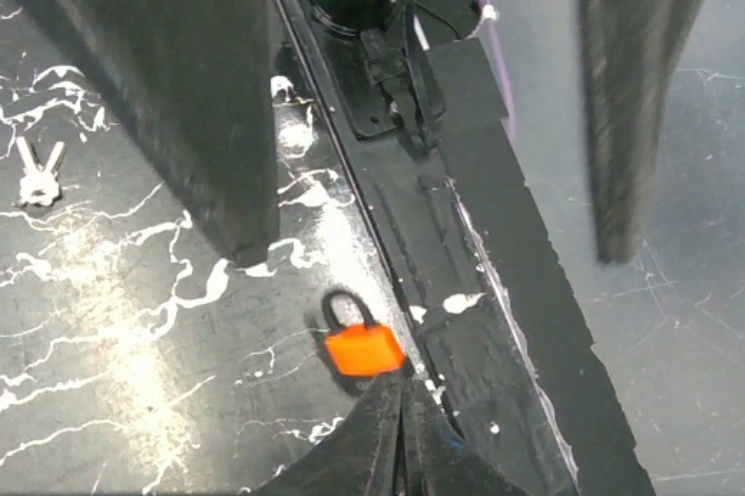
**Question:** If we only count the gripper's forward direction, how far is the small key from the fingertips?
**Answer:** 222mm

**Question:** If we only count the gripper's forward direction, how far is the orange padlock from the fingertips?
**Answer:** 149mm

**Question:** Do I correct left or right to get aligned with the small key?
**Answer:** Left

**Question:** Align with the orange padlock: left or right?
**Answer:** Left

